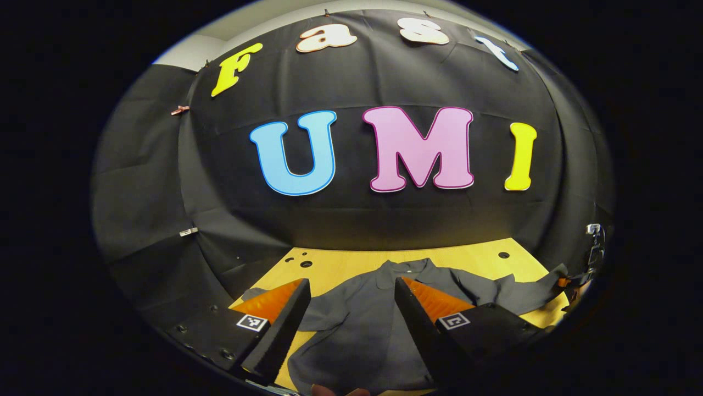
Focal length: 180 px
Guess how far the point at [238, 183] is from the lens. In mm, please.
Looks like 643 millimetres.
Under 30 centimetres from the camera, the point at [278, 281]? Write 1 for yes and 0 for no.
0
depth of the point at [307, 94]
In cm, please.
Its depth is about 47.2 centimetres.
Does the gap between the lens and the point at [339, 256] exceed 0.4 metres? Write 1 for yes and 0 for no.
1
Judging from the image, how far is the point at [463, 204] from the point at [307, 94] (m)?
The distance is about 0.685 metres.
